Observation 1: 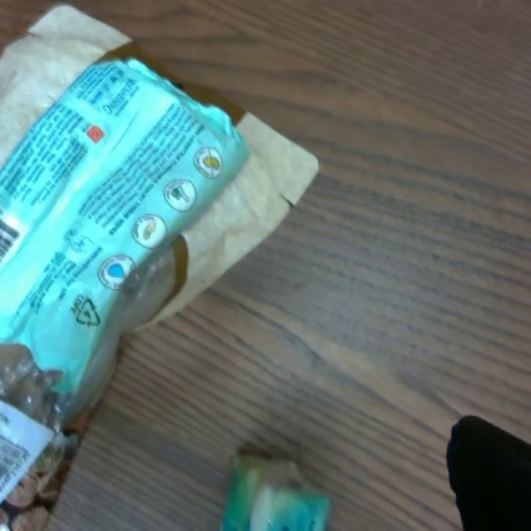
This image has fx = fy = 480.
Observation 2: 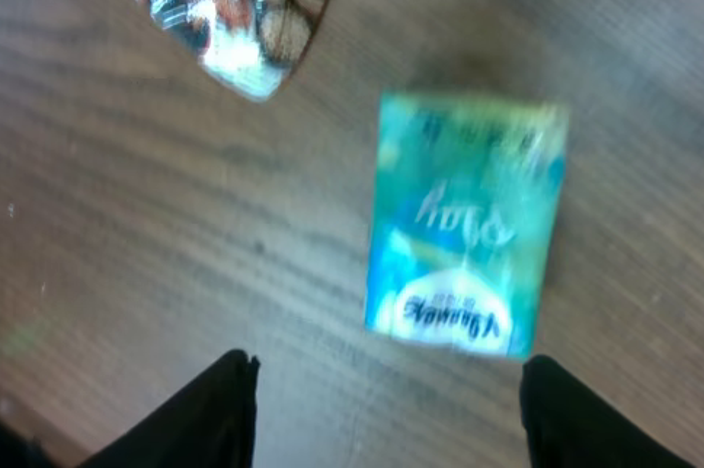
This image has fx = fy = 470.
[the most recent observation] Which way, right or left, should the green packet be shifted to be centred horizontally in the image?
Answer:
left
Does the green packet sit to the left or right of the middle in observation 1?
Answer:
left
